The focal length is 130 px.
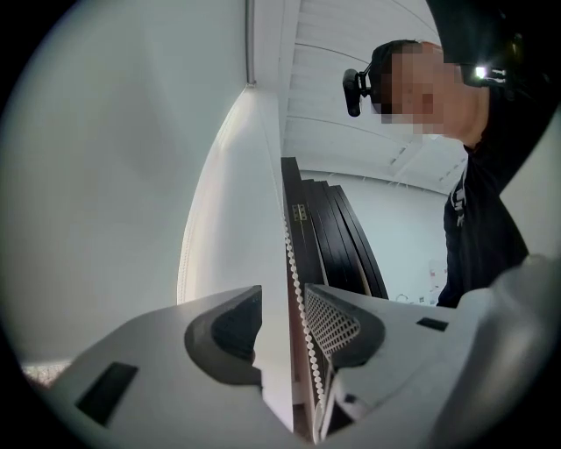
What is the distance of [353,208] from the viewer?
1.58 meters

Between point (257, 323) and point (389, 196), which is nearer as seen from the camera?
point (257, 323)

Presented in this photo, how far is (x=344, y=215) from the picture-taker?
1.621 feet

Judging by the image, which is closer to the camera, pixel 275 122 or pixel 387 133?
pixel 275 122

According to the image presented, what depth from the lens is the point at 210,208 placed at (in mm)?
284

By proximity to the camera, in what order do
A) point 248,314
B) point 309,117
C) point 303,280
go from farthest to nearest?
point 309,117, point 303,280, point 248,314

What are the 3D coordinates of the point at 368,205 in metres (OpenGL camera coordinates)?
(1.201, 0.270, -1.632)

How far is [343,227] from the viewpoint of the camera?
47.3 centimetres

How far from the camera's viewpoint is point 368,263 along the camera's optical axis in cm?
42.2

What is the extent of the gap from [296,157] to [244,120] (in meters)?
1.30

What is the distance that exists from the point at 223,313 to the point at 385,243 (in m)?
1.94

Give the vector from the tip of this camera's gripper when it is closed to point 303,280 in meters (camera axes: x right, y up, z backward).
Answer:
(0.042, -0.072, -0.176)

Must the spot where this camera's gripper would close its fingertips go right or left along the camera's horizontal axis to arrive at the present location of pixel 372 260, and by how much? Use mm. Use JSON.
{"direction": "right", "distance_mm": 327}

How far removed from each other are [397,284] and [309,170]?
188.0 cm

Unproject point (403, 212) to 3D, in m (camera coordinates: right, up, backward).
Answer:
(1.963, 0.201, -1.684)

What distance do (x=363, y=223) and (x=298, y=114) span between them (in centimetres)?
145.5

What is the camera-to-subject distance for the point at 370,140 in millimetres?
1324

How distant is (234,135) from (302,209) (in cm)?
34.5

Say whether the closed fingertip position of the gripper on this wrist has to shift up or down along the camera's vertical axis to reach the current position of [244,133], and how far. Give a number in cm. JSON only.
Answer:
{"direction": "up", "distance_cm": 37.2}

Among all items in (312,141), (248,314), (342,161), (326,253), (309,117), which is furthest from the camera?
(342,161)

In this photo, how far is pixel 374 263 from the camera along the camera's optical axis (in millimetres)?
423

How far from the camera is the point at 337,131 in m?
1.27

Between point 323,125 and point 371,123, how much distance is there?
0.58 meters

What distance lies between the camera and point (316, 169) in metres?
1.64

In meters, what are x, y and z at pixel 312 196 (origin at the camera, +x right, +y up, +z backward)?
(0.123, 0.113, -0.516)

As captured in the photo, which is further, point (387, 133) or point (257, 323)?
point (387, 133)

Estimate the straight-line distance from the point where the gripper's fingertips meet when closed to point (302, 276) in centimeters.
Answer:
19.6
